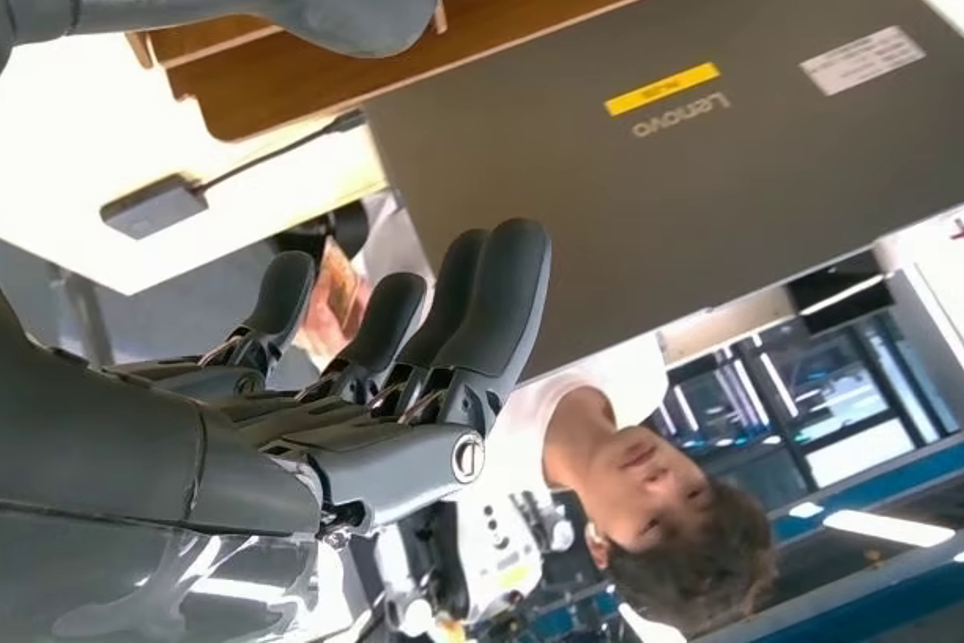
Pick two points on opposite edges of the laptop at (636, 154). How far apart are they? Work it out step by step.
Physical span ~ 35.1 cm
Edge pixels: (422, 244), (949, 25)
Span in the image = sqrt((949 - 422)**2 + (244 - 25)**2) = 571 px
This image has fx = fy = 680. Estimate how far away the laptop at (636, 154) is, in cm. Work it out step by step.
Distance from the camera = focal length * physical span / span in the image = 680 * 35.1 / 571 = 41.8 cm
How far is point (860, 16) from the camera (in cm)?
42.6
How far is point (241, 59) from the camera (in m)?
0.260
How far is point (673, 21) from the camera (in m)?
0.449
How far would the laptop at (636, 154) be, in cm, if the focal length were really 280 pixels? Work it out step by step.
Distance from the camera = focal length * physical span / span in the image = 280 * 35.1 / 571 = 17.2 cm
